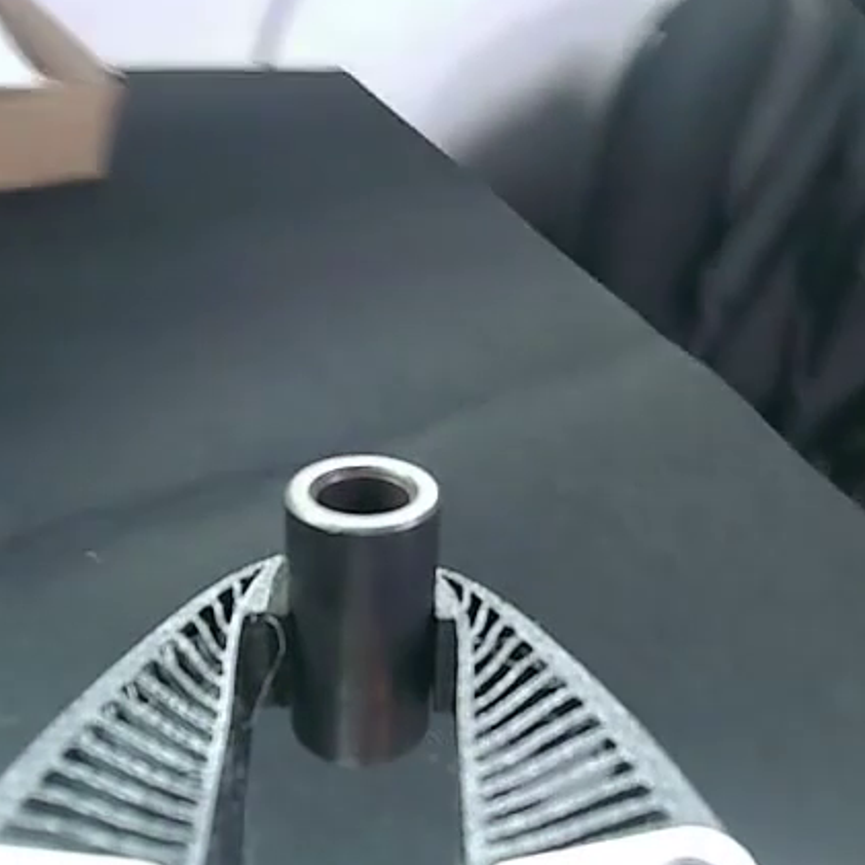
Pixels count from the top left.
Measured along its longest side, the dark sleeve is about 4.1 cm.
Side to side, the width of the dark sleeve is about 1.9 cm.
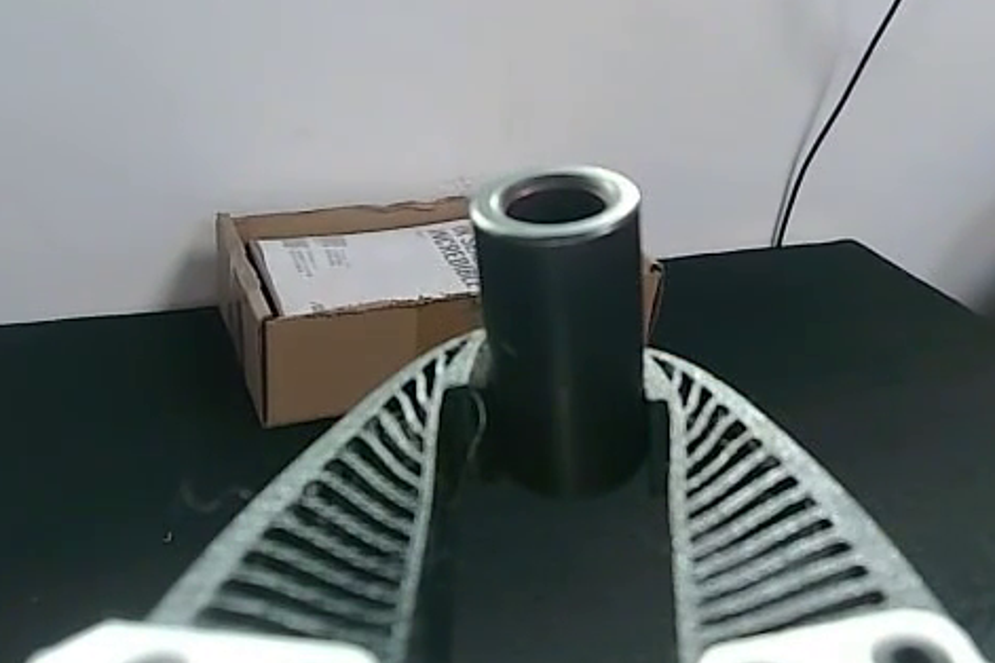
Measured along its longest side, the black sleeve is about 4.2 cm.
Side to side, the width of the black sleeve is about 2.0 cm.
